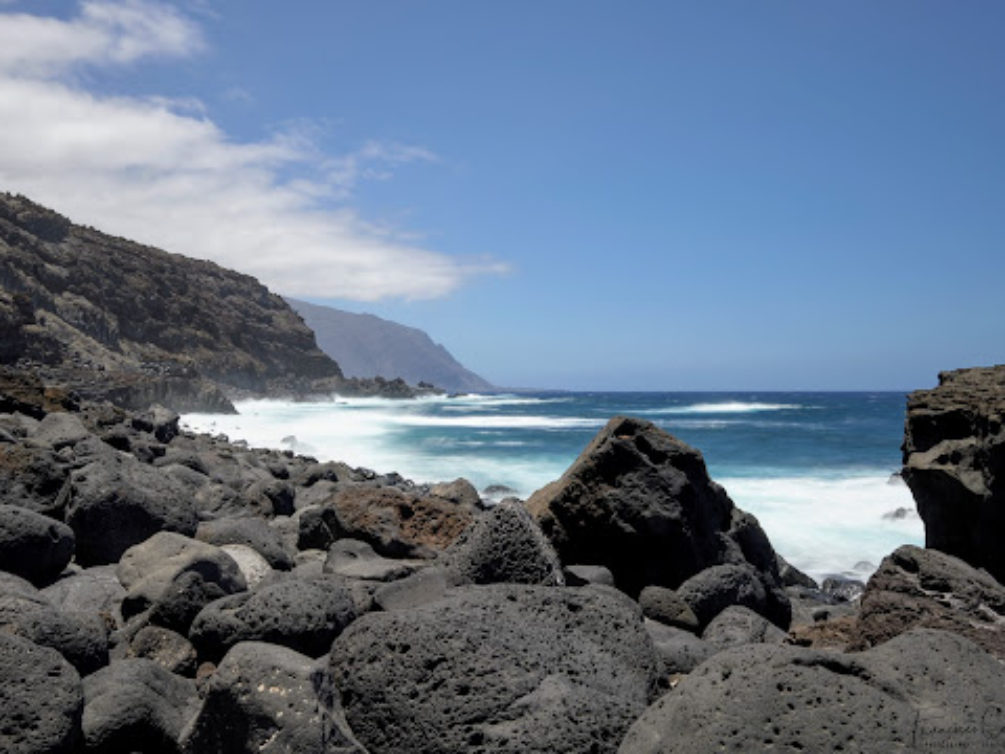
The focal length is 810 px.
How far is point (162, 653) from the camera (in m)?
3.99
